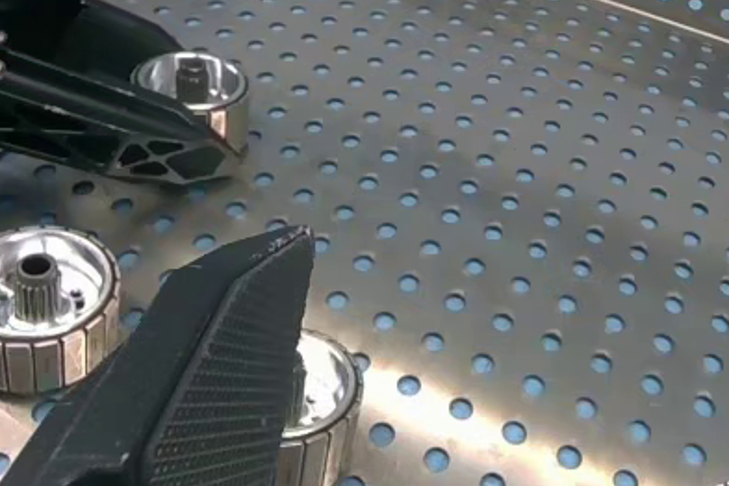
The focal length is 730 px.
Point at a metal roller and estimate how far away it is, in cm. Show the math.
Position in the image: (30, 295)
Endpoints: (17, 230), (57, 389)
Apparent span = sqrt((57 - 17)^2 + (389 - 230)^2) = 164 px
Physical span ≈ 4.6 cm
Distance = focal length * physical span / apparent span = 730 * 4.6 / 164 = 20.5 cm
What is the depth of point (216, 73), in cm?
27.1
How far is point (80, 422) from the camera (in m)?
0.060
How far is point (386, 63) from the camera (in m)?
0.348
